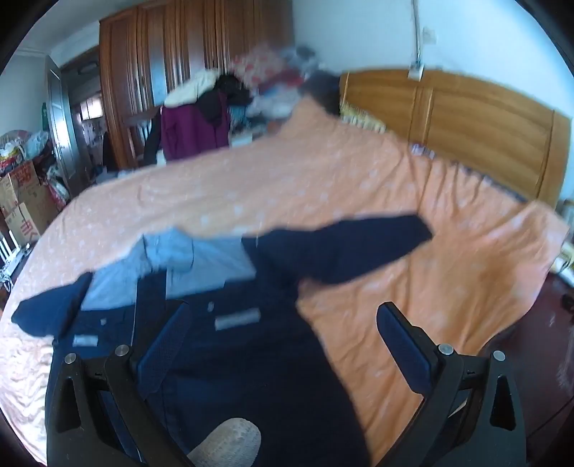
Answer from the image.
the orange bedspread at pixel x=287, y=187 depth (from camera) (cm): 70.7
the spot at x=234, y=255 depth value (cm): 47.4
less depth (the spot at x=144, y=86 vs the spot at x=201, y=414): spot at x=201, y=414
